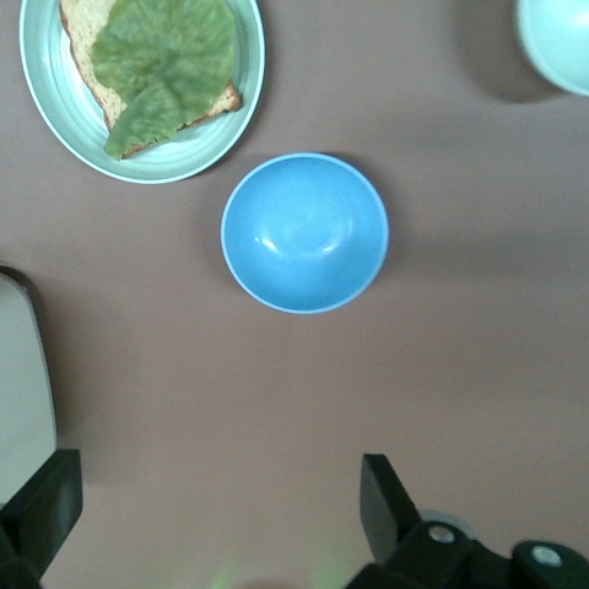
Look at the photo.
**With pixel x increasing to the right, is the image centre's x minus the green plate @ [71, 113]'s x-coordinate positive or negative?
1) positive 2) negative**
1)

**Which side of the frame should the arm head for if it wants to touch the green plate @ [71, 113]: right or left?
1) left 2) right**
1)

